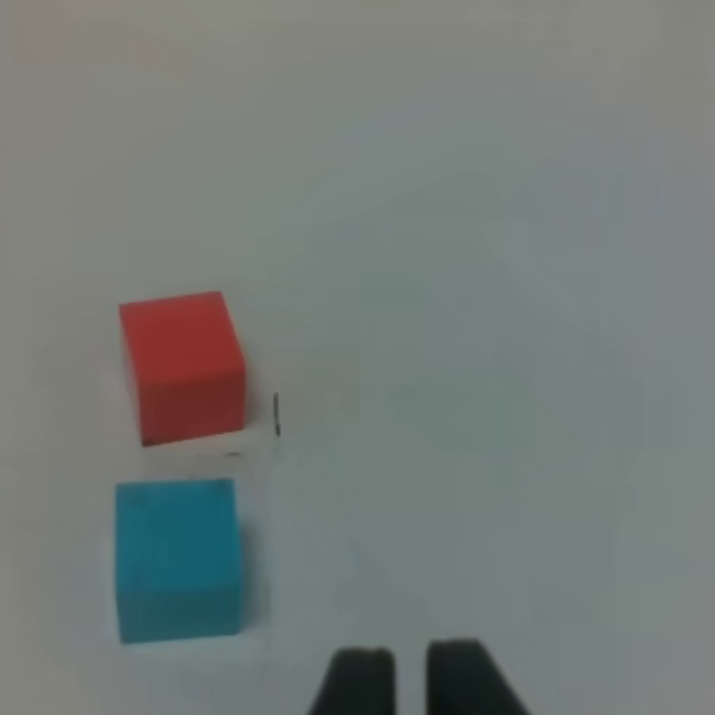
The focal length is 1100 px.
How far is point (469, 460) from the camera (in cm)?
44.3
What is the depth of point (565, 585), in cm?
41.3
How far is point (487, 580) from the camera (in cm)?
41.0
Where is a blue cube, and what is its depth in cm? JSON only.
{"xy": [176, 531], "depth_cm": 36.4}
